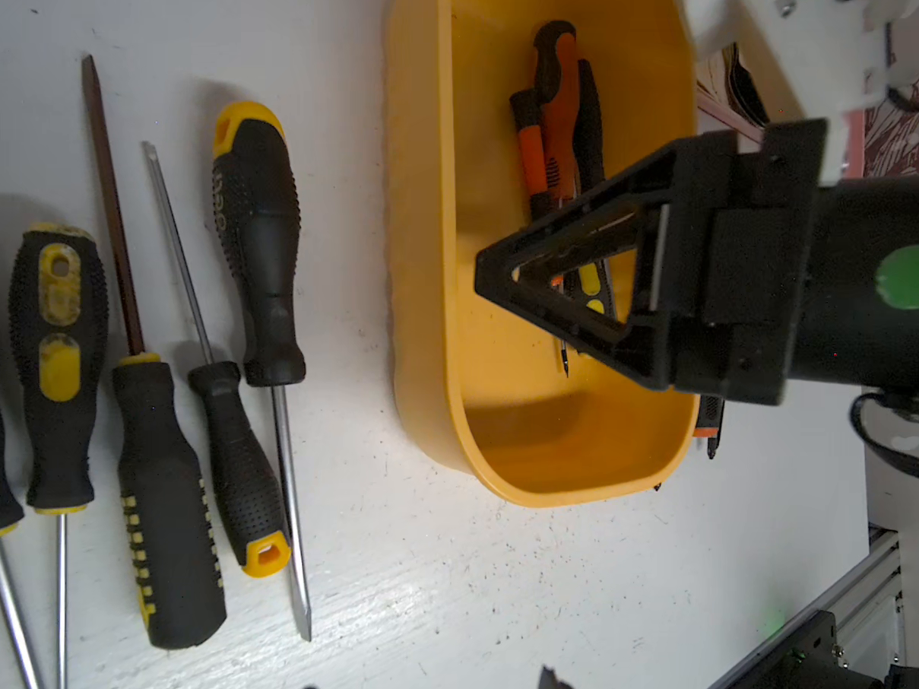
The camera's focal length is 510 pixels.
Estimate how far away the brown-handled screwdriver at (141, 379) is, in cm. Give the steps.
Physical size ~ 18.7 cm
Edge pixels: (82, 62), (191, 645)
Apparent size = sqrt((191 - 82)**2 + (645 - 62)**2) = 593 px
Distance from the camera = focal length * physical size / apparent size = 510 * 18.7 / 593 = 16.1 cm
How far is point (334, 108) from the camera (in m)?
0.224
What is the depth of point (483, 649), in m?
0.272
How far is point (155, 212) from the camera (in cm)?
18.6
